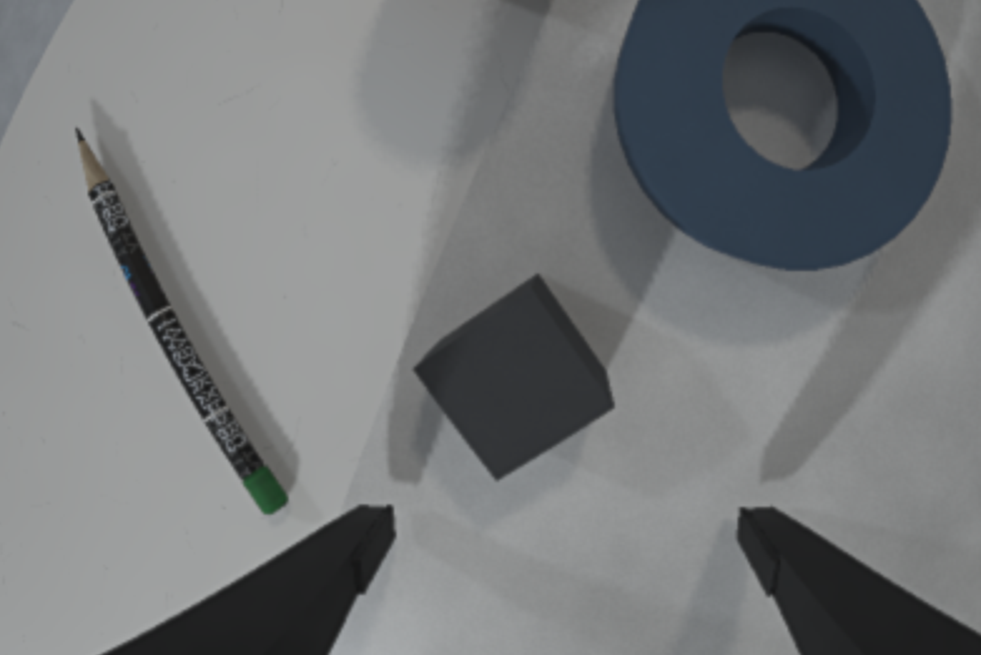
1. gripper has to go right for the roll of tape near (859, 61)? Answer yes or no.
yes
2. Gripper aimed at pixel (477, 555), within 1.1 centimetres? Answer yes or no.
no
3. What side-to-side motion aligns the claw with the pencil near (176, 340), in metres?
0.093 metres to the left
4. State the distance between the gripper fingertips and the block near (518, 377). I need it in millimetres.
46 millimetres
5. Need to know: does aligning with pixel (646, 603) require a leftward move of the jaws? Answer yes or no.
no
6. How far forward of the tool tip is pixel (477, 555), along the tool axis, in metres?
0.007 metres
